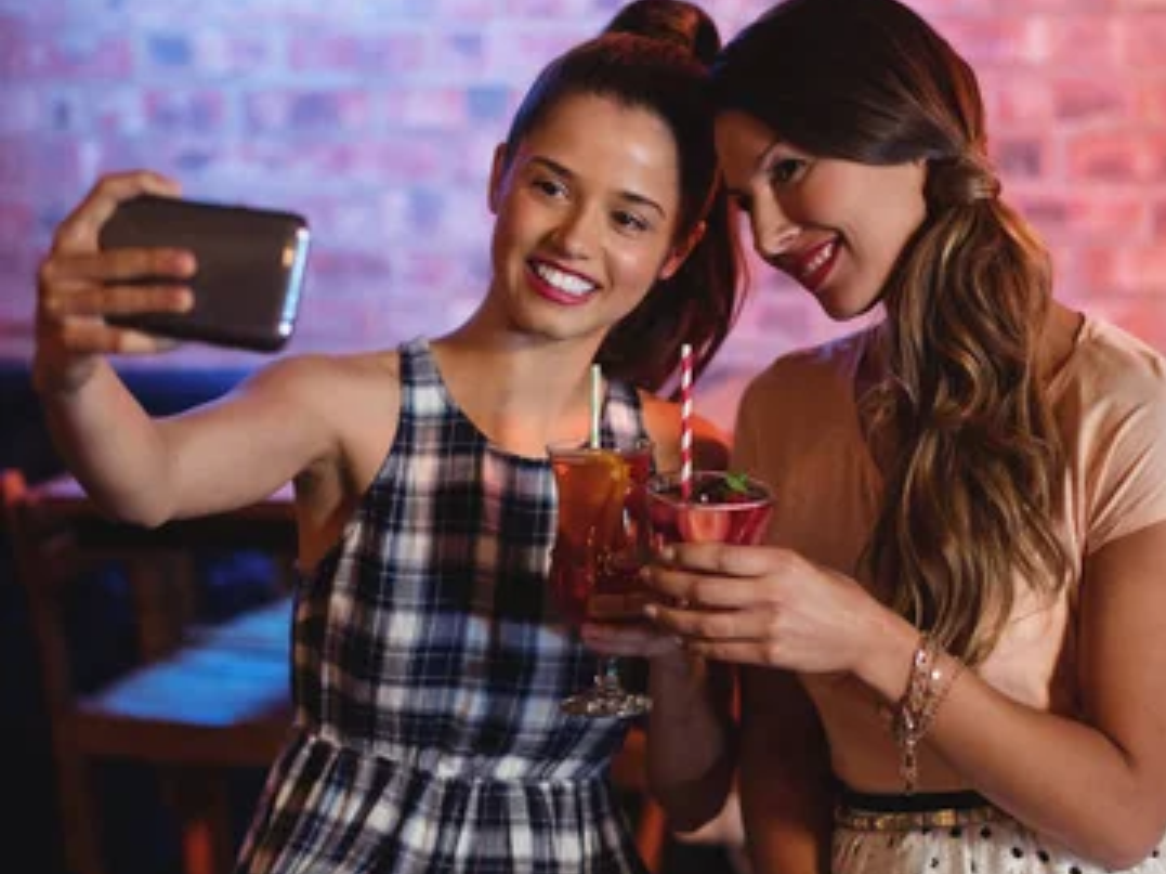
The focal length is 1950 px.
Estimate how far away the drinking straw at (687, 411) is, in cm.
190.9
